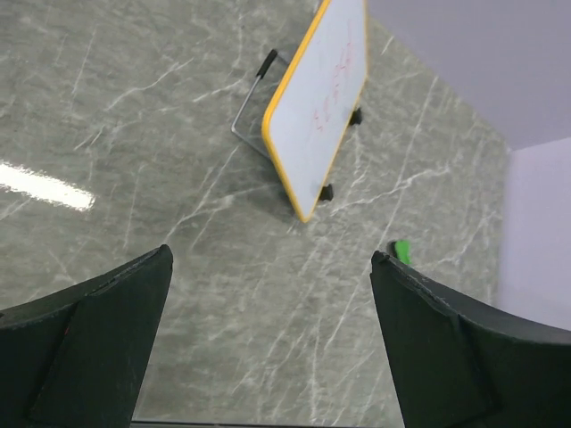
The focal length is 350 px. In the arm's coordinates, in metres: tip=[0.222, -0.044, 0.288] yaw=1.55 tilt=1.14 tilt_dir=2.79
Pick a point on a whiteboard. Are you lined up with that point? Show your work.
Whiteboard: at (312, 106)
Spot straight below the gripper: (130, 262)
Gap right in the picture ≈ 0.161 m
Gap up in the picture ≈ 0.180 m
Picture right, in the arm's axes = (cos(yaw), sin(yaw)) = (cos(1.55), sin(1.55)) = (0.021, 1.000)
Picture up, in the arm's axes = (-sin(yaw), cos(yaw)) = (-1.000, 0.021)
Move = gap right * picture right + gap up * picture up = 0.161 * (0.021, 1.000) + 0.180 * (-1.000, 0.021) = (-0.177, 0.165) m
Goal = tip + move = (0.222, -0.044) + (-0.177, 0.165) = (0.045, 0.121) m
Distance to move = sqrt((-0.177)^2 + 0.165^2) = 0.242 m
Lined up (within 0.02 m)? 0.242 >= 0.02, so no
